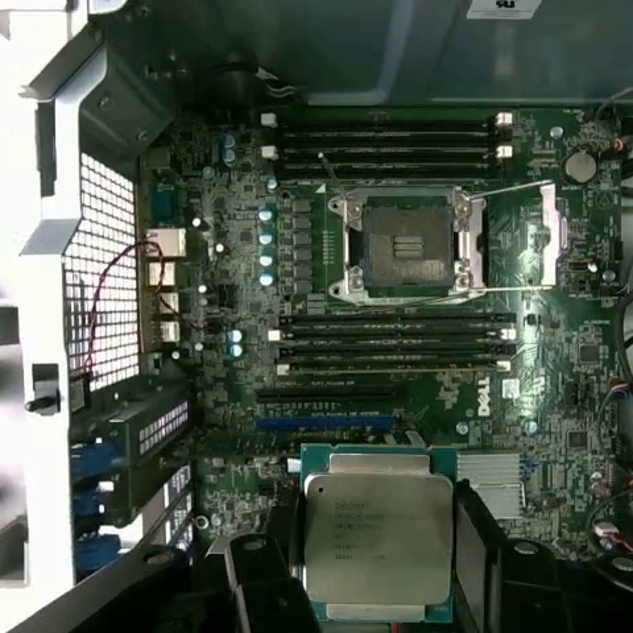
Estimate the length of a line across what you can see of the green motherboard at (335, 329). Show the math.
Actual size ≈ 28.2 cm
Edge pixels: (181, 327), (610, 333)
Size in the image = √((610 - 181)² + (333 - 327)²) = 429 px
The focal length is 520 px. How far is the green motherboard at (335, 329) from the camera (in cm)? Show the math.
Depth = focal length · actual size / size in the image = 520 · 28.2 / 429 = 34.2 cm
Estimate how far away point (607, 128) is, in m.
0.341
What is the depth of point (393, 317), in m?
0.342
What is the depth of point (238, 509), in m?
0.346
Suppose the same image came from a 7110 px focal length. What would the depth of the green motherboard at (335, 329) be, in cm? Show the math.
Depth = focal length · actual size / size in the image = 7110 · 28.2 / 429 = 467.4 cm
